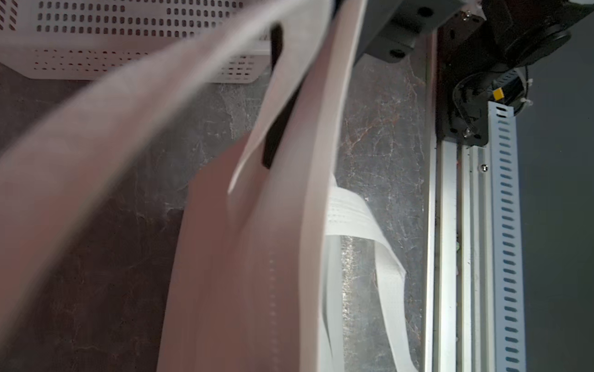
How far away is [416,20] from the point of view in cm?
16.5

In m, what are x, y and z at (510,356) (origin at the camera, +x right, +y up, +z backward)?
(0.251, -0.193, -0.394)

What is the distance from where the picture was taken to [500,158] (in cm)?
47.9

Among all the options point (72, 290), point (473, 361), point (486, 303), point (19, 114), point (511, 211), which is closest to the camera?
point (72, 290)

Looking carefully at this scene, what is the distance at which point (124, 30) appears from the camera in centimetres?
37.6

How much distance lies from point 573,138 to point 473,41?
22.6 centimetres

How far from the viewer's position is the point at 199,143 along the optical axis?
1.199 ft

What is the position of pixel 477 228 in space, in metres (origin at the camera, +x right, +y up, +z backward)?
(0.228, -0.055, -0.436)

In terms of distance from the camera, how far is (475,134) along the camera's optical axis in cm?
47.1

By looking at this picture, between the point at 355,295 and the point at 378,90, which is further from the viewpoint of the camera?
the point at 378,90

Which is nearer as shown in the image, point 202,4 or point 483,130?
point 202,4

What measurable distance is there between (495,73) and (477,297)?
0.26m

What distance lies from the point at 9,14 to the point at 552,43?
58.1cm

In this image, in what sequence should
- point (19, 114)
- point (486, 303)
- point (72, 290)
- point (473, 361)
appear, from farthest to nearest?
point (486, 303) > point (473, 361) > point (19, 114) > point (72, 290)

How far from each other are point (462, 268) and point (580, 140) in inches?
11.10

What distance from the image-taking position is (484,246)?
43.1 cm

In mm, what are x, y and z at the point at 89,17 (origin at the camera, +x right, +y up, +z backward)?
(-260, 196, -371)

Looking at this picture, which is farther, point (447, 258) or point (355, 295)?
point (447, 258)

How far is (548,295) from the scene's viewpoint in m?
0.44

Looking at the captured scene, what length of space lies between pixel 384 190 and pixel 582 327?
0.30m

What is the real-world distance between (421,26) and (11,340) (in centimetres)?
40.6

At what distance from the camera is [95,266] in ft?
0.96

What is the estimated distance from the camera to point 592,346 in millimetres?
431
